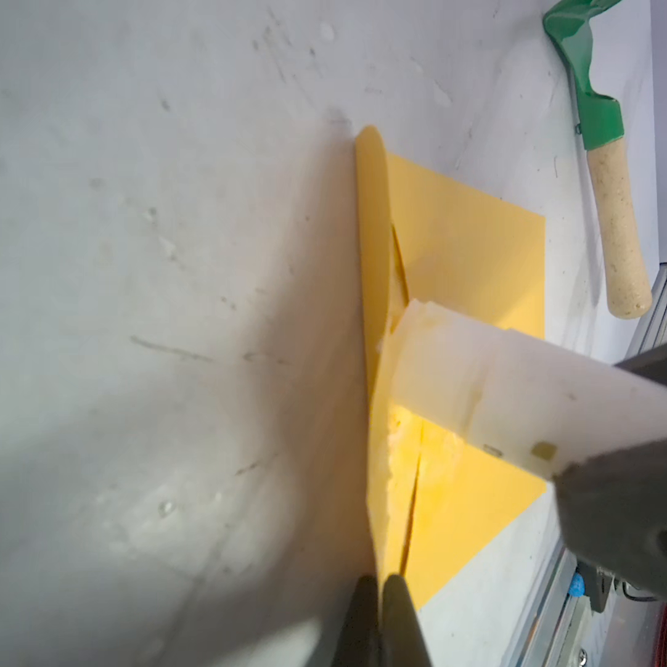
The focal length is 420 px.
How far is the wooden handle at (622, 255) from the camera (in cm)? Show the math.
Physical span ≈ 8.7 cm
Edges: (607, 144), (632, 318)
Span in pixels = √((632 - 607)² + (318 - 144)²) = 176 px
Distance = focal length · physical span / span in pixels = 420 · 8.7 / 176 = 20.8 cm
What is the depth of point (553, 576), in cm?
20.8
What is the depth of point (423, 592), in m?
0.12
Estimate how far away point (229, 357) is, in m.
0.07
